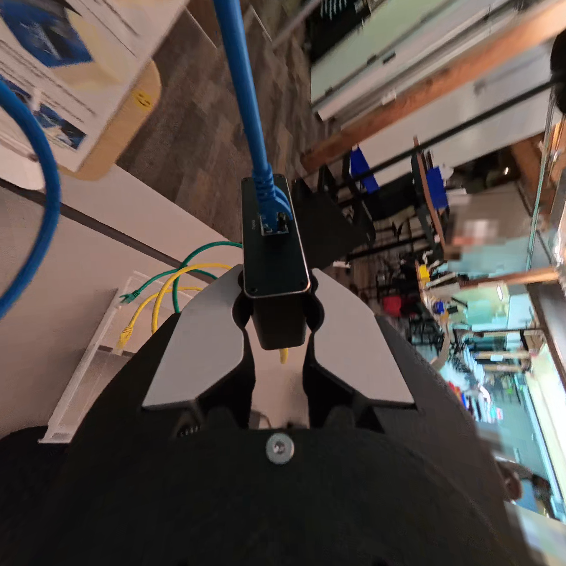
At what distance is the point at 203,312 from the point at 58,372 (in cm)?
52.1

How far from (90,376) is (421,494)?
591mm

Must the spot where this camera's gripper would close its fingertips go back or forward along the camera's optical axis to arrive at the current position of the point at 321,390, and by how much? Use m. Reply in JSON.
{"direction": "back", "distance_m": 0.073}

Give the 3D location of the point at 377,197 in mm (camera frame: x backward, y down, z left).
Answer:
(-2724, -976, -1087)

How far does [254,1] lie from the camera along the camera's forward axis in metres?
2.859

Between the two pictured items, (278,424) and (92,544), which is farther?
(278,424)

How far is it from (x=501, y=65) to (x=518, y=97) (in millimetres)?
3719

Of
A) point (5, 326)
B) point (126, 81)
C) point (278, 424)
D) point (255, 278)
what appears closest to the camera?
point (255, 278)

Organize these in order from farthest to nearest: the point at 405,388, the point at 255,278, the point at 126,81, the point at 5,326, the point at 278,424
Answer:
the point at 278,424, the point at 5,326, the point at 126,81, the point at 255,278, the point at 405,388

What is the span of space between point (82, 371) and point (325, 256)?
39.05 inches

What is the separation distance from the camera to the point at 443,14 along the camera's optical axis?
2.614 metres

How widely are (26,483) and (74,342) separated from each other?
0.212m

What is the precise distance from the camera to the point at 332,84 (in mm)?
3456

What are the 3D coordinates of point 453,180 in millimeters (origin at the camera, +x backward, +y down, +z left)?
(-1923, -827, -1381)

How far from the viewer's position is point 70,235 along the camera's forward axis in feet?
1.565

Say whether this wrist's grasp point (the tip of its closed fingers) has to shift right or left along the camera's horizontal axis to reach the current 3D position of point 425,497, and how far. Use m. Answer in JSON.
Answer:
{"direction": "right", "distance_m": 0.027}

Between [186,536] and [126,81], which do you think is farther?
[126,81]

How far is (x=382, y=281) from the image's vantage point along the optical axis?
4581mm

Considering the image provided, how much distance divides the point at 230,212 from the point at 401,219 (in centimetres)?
415.2

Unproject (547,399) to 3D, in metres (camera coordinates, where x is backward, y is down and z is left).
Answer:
(-4.539, 2.229, -5.063)

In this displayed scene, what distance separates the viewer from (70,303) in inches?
18.02

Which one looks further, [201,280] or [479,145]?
[479,145]

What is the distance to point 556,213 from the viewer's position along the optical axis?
3755 millimetres

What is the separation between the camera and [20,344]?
0.398 metres

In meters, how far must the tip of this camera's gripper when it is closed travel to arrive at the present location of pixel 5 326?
0.521

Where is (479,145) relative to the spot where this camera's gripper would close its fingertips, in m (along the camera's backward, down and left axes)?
(-4.263, -2.546, -3.643)

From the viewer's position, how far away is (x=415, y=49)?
289.1 cm
